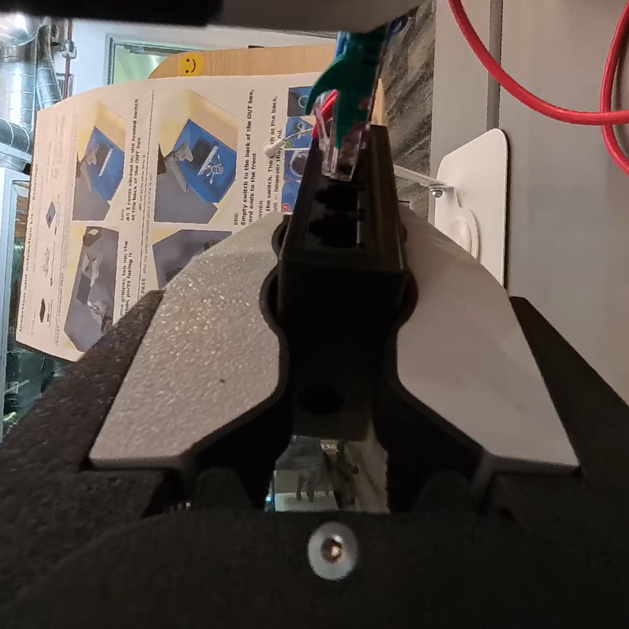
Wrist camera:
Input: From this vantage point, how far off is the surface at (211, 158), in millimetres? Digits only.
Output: 391
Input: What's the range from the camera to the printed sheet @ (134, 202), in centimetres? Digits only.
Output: 42.0
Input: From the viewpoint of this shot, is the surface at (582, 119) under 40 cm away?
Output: yep
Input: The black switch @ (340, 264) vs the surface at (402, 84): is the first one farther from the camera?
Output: nope
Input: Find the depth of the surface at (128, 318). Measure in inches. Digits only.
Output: 3.5
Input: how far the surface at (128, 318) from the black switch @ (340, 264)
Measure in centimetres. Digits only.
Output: 4.3
